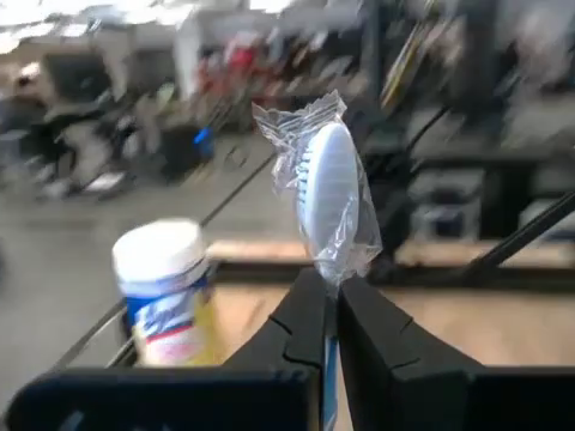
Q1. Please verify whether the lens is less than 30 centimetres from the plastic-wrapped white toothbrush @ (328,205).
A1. yes

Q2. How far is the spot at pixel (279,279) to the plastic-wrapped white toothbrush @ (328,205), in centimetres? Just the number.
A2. 64.9

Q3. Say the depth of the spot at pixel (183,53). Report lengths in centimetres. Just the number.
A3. 428.6

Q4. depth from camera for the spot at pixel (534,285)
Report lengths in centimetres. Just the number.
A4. 63.1

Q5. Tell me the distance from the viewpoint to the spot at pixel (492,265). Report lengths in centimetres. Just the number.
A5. 65.0

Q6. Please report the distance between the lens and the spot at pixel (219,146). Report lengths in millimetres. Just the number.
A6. 4618

